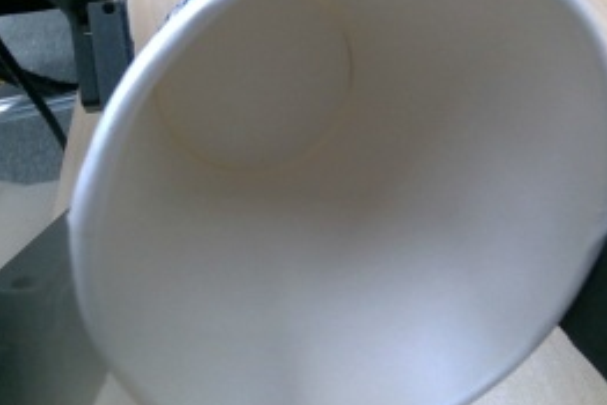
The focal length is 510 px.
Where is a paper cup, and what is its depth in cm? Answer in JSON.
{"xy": [348, 186], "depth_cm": 12.0}
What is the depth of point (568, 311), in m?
0.083
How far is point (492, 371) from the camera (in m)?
0.081
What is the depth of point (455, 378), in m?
0.082
